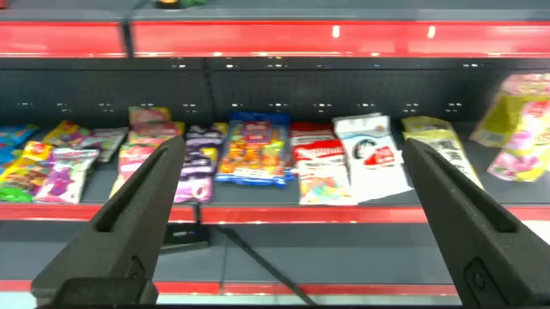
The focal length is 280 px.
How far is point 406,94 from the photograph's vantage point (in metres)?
0.742

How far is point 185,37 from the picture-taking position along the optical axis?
32.9 cm

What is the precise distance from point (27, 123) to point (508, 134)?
51.30 inches

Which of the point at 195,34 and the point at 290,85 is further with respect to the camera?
the point at 290,85

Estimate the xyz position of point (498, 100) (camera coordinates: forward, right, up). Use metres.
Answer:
(0.658, 0.536, 0.140)

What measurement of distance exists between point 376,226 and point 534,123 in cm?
55.2

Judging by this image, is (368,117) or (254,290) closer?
(368,117)

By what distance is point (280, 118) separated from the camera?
0.764m

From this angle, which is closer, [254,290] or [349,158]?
[349,158]

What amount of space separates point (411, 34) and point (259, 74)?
16.72 inches

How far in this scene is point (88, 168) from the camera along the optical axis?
2.173 feet

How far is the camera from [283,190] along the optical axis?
642 millimetres

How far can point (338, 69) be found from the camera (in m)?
0.684

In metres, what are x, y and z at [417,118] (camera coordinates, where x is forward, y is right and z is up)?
(0.792, 0.411, 0.119)

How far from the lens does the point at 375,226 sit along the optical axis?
1.001 metres

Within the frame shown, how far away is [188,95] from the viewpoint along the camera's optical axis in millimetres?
744

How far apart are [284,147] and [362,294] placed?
0.576 m

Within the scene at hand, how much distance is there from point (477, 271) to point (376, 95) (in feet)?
2.381

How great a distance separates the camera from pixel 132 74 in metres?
0.699

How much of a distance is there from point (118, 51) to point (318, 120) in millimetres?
564

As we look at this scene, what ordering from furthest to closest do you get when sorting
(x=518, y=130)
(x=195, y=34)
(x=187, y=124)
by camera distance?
(x=187, y=124) → (x=518, y=130) → (x=195, y=34)

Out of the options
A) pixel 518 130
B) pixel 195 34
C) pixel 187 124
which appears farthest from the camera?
pixel 187 124

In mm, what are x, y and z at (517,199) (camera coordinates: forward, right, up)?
(641, 565, -90)
